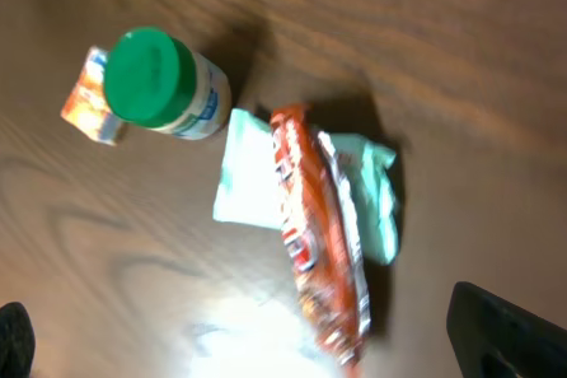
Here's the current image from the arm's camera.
I'm curious how wide the green-lidded jar @ (165, 84) is.
Options: 11.8 cm | 5.8 cm
Answer: 5.8 cm
What's the overall length of the green-lidded jar @ (165, 84)?
Options: 5.9 cm | 3.6 cm | 9.7 cm | 2.2 cm
Answer: 9.7 cm
Distance of the teal packet @ (248, 196) relative to the green-lidded jar @ (165, 84)?
Options: 9.8 cm | 19.1 cm | 5.0 cm | 37.1 cm
Answer: 9.8 cm
